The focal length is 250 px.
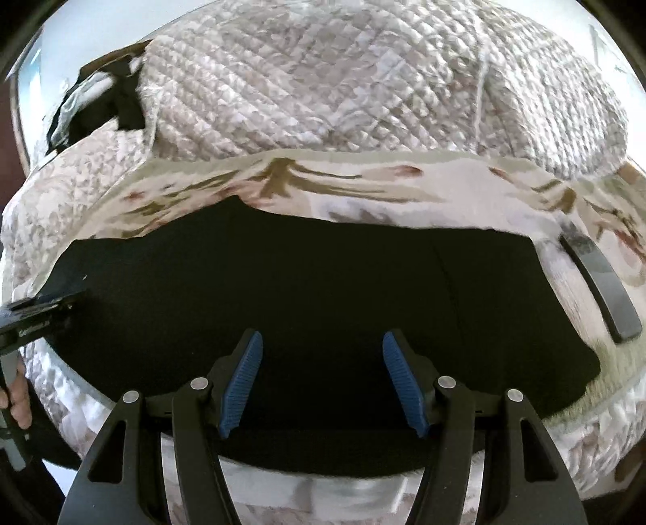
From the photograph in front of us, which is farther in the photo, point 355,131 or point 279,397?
point 355,131

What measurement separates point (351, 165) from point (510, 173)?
0.976 ft

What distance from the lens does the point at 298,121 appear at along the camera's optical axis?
1.468 feet

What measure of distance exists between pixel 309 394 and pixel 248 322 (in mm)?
62

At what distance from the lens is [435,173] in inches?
13.17

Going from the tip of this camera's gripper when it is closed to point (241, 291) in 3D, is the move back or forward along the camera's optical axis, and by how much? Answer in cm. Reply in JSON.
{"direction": "forward", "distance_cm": 4.4}

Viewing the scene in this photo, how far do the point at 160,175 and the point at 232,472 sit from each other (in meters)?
0.561

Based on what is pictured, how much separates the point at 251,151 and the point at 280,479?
560mm

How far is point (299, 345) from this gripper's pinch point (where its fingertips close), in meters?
0.019

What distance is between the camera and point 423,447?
91 millimetres

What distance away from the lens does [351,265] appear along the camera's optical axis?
0.183 metres

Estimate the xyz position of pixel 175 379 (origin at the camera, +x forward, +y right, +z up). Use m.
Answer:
(0.124, -0.090, -0.067)

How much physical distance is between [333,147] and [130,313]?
46.1 centimetres

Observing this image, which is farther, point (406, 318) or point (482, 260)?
point (482, 260)

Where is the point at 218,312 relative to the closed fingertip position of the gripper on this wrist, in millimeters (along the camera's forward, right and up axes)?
(32, -73, 8)

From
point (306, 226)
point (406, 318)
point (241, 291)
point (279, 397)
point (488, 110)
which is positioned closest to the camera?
point (279, 397)

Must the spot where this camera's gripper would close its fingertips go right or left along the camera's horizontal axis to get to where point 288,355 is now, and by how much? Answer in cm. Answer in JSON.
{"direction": "left", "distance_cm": 2.0}

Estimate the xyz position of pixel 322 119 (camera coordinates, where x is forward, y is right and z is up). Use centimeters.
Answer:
(43.8, 0.3, 30.8)

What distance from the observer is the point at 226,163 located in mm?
454

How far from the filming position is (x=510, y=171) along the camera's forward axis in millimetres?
334

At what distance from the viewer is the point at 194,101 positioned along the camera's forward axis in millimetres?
429

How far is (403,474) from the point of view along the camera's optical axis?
85 millimetres

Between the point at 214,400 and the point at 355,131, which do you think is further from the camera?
the point at 355,131

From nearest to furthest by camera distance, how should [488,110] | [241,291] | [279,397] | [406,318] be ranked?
[279,397], [406,318], [241,291], [488,110]

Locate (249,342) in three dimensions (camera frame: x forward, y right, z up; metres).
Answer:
(0.104, -0.032, -0.032)

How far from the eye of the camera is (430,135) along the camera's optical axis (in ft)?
1.422

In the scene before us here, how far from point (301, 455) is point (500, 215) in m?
0.310
